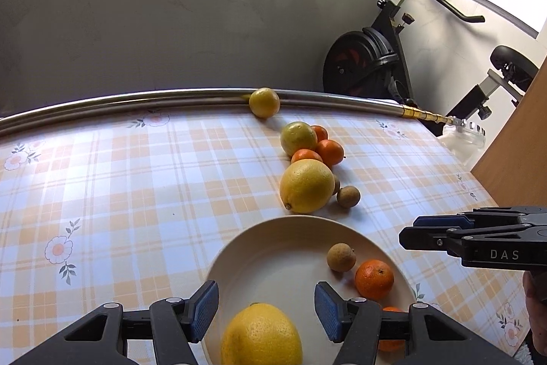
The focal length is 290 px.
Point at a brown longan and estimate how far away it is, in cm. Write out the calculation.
Position in the image: (340, 258)
Edge pixels: (331, 269), (350, 247)
Span in pixels = sqrt((350 - 331)**2 + (269 - 247)**2) = 29 px
True span ~ 2.7 cm
Depth = focal length * true span / span in pixels = 290 * 2.7 / 29 = 27.0 cm
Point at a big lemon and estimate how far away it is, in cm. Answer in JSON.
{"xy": [261, 338], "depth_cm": 16.0}
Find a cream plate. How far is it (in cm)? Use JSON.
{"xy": [232, 256], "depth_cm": 23.4}
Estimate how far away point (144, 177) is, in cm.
29.5
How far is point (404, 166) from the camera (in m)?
0.434
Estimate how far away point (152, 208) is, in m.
0.272
